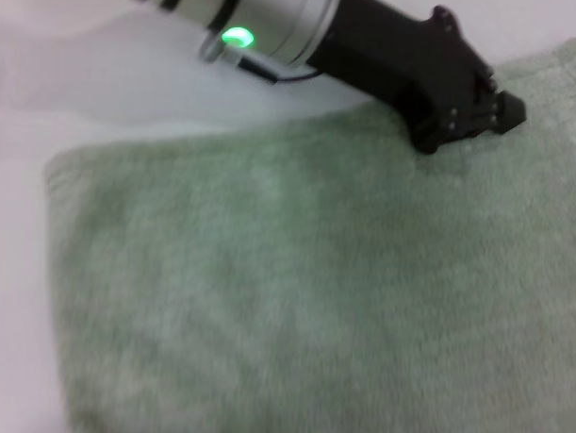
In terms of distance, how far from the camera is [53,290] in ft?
0.980

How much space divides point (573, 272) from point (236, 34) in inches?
8.80

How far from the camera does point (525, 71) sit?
380 mm

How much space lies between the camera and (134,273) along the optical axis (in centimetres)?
30.4

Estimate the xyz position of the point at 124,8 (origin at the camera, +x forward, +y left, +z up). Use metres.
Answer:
(0.388, 0.109, 0.139)

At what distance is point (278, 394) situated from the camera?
28.0 centimetres

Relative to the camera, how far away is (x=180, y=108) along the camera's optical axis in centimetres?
35.5

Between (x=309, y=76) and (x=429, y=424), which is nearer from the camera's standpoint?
(x=429, y=424)

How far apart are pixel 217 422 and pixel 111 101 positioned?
7.92 inches

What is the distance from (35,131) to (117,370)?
0.154 meters

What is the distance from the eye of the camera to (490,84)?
33.5cm

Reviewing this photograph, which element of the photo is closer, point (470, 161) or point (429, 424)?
point (429, 424)

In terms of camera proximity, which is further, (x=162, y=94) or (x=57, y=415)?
(x=162, y=94)

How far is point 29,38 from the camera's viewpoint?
0.373m

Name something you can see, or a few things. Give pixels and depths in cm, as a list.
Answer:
- cloth [302, 282]: 30.8 cm

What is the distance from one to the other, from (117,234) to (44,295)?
0.047 m

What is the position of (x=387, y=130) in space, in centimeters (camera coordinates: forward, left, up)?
(35.4, -6.2, 5.3)

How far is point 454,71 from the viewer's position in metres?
0.320
